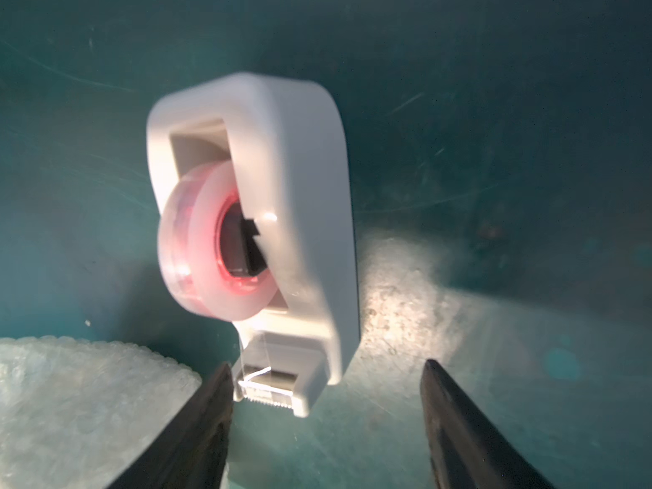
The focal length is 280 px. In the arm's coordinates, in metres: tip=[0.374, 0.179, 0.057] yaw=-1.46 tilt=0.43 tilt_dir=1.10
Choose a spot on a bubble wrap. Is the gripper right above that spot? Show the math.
Bubble wrap: at (27, 403)
Where the gripper would land: (339, 350)
Offset right in the picture ≈ -0.164 m
Offset up in the picture ≈ -0.050 m
Picture right, in the arm's axes = (cos(yaw), sin(yaw)) = (cos(-1.46), sin(-1.46)) = (0.111, -0.994)
Picture up, in the arm's axes = (-sin(yaw), cos(yaw)) = (0.994, 0.111)
Move = offset right × picture right + offset up × picture up = -0.164 × (0.111, -0.994) + (-0.050) × (0.994, 0.111) = (-0.068, 0.157) m
New position = tip + move = (0.374, 0.179) + (-0.068, 0.157) = (0.306, 0.336) m
Length of the move = √((-0.068)² + 0.157²) = 0.171 m
Lined up (within 0.02 m)? 0.171 ≥ 0.02, so no
